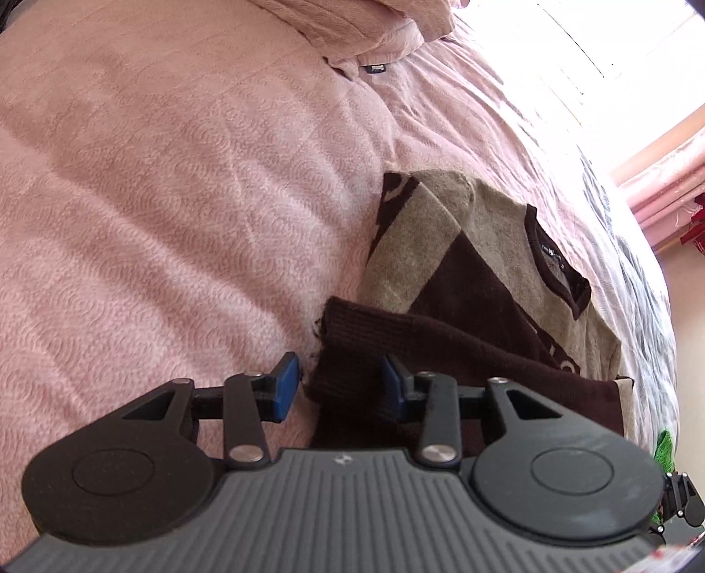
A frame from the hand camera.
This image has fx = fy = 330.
> Depth to the spot at pixel (x=483, y=177), please. Roughly is fine.
approx. 329 mm
> How far from the camera would you say the spot at pixel (x=185, y=101) is? Roughly is fine.
approx. 186 mm
> the camera and the spot at pixel (x=499, y=87) less than 400 mm apart?
no
> how far past the spot at pixel (x=120, y=396) is the spot at pixel (x=529, y=197), depth-wise
Roughly is fine.
approx. 271 mm
